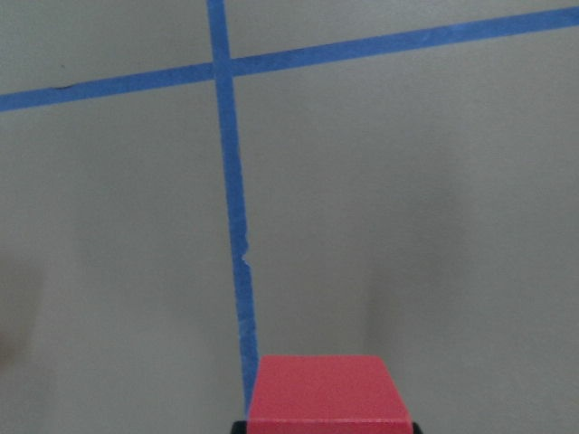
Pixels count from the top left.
How far into the scene is the point at (215, 32), counting from the camera (inches)? Reply in plain English.
Answer: From the viewpoint of this photo, the point at (215, 32) is 9.2 in away.
What's the camera depth reading for the point at (124, 349) (inches)? Reply in plain English.
Answer: Along the camera's viewing axis, the point at (124, 349) is 9.2 in out.
Find the distance between the point at (496, 18) and the camera. Give it in inches. Reply in plain English.
Answer: The point at (496, 18) sits 8.4 in from the camera.
Camera distance of the point at (171, 243) (inches)? Reply in plain English.
Answer: The point at (171, 243) appears at a camera distance of 9.2 in.
What is the distance between the camera and the point at (503, 95) (inches)? Reply in plain English.
Answer: Looking through the camera, the point at (503, 95) is about 8.4 in away.
How far from the camera would you say the point at (296, 273) is (inches)? Reply in plain English.
Answer: The camera is separated from the point at (296, 273) by 8.8 in.
